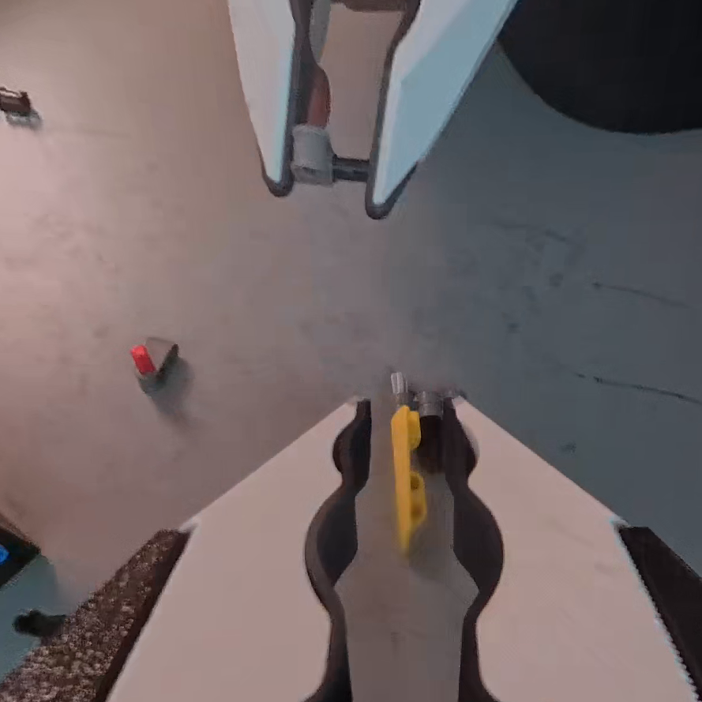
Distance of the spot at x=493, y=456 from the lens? 11.0 centimetres
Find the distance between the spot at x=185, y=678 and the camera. 7.0 centimetres
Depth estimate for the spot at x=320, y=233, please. 22.5 centimetres
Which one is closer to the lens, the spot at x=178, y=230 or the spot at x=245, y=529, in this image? The spot at x=245, y=529
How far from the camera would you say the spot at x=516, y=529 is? 9.1 centimetres
